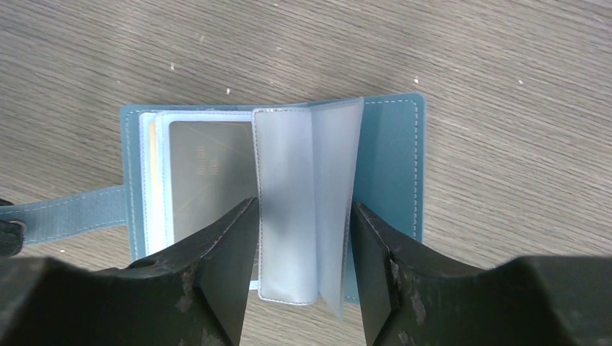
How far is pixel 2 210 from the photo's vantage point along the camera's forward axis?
0.121m

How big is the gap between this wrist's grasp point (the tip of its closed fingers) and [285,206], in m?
0.008

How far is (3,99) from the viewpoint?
0.181m

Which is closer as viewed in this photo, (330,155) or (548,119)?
(330,155)

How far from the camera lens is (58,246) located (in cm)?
18.8

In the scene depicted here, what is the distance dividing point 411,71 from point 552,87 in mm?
77

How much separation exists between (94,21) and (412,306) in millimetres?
213

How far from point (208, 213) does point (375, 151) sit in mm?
90

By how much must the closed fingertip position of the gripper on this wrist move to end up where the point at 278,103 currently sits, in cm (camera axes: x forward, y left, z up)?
(2.5, 1.3, 5.6)

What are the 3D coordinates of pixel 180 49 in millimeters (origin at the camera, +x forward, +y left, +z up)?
(174, 71, 70)

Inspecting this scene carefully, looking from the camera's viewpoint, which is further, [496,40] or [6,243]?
[496,40]

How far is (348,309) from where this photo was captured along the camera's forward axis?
183mm

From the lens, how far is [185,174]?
0.156m

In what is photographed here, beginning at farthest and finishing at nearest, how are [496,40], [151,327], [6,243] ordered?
[496,40] → [6,243] → [151,327]

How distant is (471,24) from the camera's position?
16.7 cm

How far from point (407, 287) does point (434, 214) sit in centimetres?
12.4

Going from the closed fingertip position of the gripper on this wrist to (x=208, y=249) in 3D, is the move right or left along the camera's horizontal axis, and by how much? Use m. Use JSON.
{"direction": "left", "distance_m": 0.025}

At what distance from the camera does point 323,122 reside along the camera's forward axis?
14.4 centimetres

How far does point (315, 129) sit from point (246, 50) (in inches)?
2.60

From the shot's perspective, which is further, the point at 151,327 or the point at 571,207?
the point at 571,207

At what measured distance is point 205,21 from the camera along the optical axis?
172 mm

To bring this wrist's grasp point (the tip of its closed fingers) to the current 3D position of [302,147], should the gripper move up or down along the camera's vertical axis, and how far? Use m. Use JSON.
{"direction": "up", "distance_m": 0.029}

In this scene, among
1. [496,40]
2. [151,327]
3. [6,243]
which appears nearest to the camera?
[151,327]

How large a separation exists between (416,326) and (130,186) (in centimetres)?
15.1

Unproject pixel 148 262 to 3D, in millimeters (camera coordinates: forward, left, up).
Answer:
(78, 40, -22)

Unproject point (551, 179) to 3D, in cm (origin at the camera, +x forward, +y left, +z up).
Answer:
(17.2, -13.6, -0.3)

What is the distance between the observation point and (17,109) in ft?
0.594
